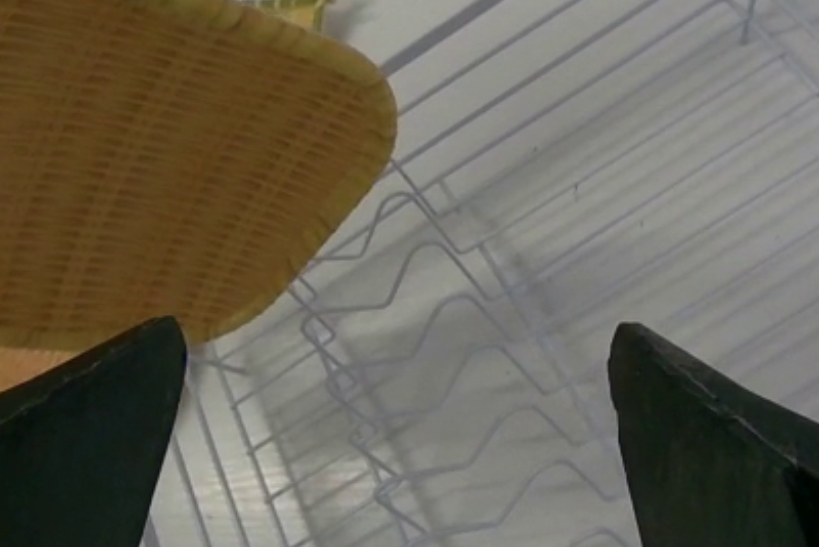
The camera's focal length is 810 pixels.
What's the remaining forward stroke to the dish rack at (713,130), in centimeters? 25.1 cm
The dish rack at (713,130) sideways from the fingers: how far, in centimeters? Right 16.4 cm
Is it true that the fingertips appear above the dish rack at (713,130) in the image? No
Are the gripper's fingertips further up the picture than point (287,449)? Yes
